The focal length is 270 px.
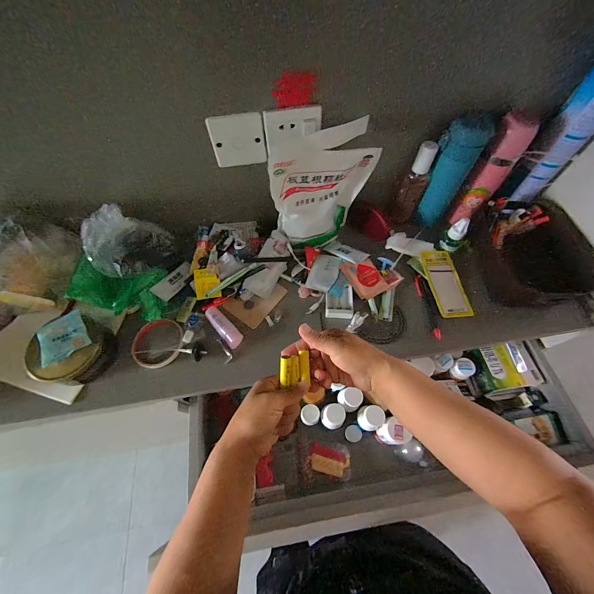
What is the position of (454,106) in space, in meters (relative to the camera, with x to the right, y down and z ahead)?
(0.240, -0.291, 0.418)

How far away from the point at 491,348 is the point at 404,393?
40.3 centimetres

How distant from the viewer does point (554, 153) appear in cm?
47.9

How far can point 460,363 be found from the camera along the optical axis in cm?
59.0

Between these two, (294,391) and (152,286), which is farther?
(152,286)

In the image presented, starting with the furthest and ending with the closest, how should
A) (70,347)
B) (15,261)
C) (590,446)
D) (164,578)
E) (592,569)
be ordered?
(590,446), (15,261), (70,347), (164,578), (592,569)

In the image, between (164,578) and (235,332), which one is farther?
(235,332)

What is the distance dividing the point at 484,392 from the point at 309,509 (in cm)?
44.4

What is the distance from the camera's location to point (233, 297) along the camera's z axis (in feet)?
1.632

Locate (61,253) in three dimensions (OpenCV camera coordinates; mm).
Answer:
(-402, -75, 465)

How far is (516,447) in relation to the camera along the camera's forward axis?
28.2cm

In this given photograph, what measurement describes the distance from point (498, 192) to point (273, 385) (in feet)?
1.802

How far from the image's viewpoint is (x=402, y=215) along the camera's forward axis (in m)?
0.564

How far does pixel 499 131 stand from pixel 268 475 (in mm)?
736

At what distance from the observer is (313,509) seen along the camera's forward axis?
0.528 m

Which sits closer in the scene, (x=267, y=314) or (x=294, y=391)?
(x=294, y=391)

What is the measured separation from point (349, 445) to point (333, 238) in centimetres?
43.8

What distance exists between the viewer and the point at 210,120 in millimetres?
401

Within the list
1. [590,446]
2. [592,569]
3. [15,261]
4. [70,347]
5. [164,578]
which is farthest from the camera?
[590,446]

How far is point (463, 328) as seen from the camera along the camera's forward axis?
61.5cm

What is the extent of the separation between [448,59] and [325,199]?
0.252 metres

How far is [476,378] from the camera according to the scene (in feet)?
2.013

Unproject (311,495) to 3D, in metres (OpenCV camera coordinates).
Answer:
(0.029, 0.392, 0.541)
